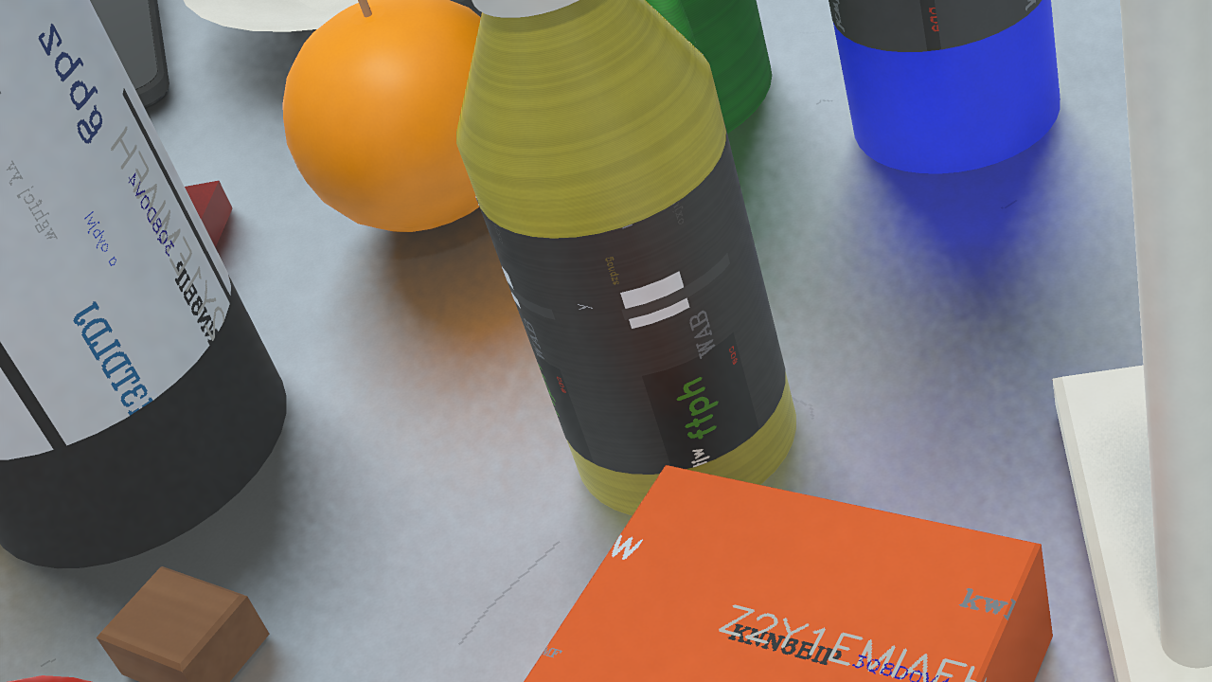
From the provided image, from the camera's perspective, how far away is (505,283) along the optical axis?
469 millimetres

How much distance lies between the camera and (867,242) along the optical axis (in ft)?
1.446

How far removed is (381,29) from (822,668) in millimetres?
246

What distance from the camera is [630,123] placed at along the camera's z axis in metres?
0.318

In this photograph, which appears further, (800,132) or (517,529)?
(800,132)

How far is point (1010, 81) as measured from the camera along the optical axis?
0.439 m

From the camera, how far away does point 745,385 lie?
0.364 meters

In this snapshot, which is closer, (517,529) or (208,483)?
(517,529)

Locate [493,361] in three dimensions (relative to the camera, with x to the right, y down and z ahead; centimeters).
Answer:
(-3.1, 0.6, 44.3)

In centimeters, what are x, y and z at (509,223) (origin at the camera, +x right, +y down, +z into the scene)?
(-2.0, -2.4, 33.4)

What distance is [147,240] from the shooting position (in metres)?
0.389

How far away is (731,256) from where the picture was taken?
1.138 feet

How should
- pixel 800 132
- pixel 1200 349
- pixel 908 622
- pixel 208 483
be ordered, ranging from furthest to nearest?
pixel 800 132, pixel 208 483, pixel 908 622, pixel 1200 349

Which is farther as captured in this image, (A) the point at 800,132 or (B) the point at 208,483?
(A) the point at 800,132

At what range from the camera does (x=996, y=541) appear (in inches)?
12.25

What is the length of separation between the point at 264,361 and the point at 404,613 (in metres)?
0.098

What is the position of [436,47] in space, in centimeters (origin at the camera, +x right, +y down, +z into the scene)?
(-4.8, -8.3, 46.0)

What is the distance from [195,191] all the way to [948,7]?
0.254 meters

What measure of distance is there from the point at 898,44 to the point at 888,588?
179mm

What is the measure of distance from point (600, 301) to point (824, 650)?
0.283ft

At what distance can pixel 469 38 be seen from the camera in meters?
0.468

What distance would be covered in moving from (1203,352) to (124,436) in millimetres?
259

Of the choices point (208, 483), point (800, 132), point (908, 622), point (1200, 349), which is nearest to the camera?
point (1200, 349)
